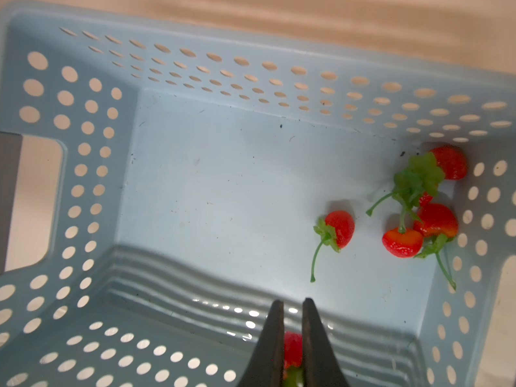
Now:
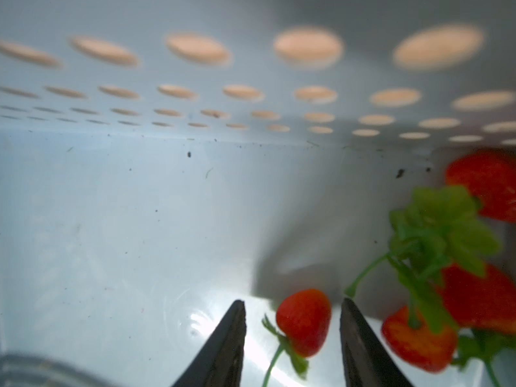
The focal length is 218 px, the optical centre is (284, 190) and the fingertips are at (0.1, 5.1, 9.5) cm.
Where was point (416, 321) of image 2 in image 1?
[403, 228]
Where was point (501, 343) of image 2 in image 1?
[445, 241]
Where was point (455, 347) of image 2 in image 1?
[422, 244]
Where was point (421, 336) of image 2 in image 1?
[405, 236]
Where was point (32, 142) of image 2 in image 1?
[175, 103]
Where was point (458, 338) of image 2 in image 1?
[424, 242]
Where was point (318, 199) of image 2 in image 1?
[355, 163]
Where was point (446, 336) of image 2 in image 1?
[418, 237]
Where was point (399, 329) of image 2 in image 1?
[393, 234]
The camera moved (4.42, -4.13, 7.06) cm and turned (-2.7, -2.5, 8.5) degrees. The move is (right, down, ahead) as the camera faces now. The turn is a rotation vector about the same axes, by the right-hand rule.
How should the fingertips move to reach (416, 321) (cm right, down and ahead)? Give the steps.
Match in image 1: (403, 228)
Lens distortion: small
With the camera's turn undone = (403, 228) rotated by (2.7, 2.5, -8.5) degrees = (419, 199)
Shift in y = 199 − 321 = -122 px
Pixels from centre = 199 − 190 = 9 px
Depth = (focal length × move down − pixels from centre × move ahead) ÷ shift = (218 × (-4.13) − 9 × 7.06) ÷ (-122) = (-900.34 − 63.54) ÷ (-122) = -963.88 ÷ (-122) = 7.9 cm
Right of the camera ≈ 4.8 cm
Down from the camera ≈ 4.4 cm
Offset = (right, down, depth) − fingertips = (4.8, 4.4, 7.9) − (0.1, 5.1, 9.5) = (4.7, -0.7, -1.6) cm
Between the fingers? maybe
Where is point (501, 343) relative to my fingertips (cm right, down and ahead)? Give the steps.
Match in image 1: (445, 241)
Lens distortion: small
With the camera's turn undone = (445, 241) rotated by (2.7, 2.5, -8.5) degrees = (464, 206)
Shift in y = 206 − 343 = -137 px
Pixels from centre = 206 − 190 = 16 px
Depth = (focal length × move down − pixels from centre × move ahead) ÷ shift = (218 × (-4.13) − 16 × 7.06) ÷ (-137) = (-900.34 − 112.96) ÷ (-137) = -1013.3 ÷ (-137) = 7.4 cm
Right of the camera ≈ 7.4 cm
Down from the camera ≈ 4.8 cm
Offset = (right, down, depth) − fingertips = (7.4, 4.8, 7.4) − (0.1, 5.1, 9.5) = (7.3, -0.3, -2.1) cm
Between the fingers? no
